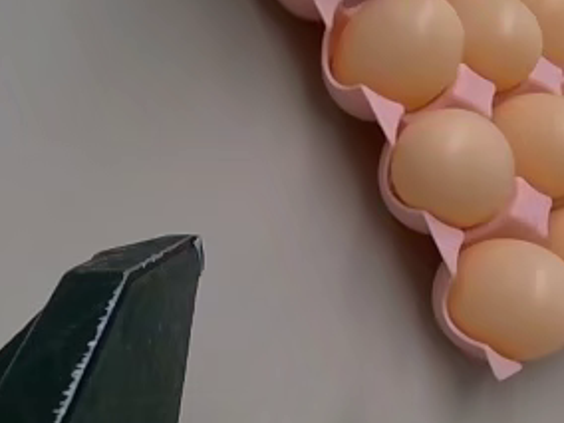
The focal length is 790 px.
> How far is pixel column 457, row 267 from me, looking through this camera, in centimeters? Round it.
Close to 26 centimeters.
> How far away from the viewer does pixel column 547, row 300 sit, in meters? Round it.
0.24 meters or so.
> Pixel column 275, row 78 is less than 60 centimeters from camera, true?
Yes.
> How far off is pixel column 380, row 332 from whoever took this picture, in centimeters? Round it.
Maybe 25 centimeters.
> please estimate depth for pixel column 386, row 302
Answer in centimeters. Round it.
Roughly 26 centimeters.
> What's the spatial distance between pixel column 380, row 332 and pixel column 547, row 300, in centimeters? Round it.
They're about 5 centimeters apart.
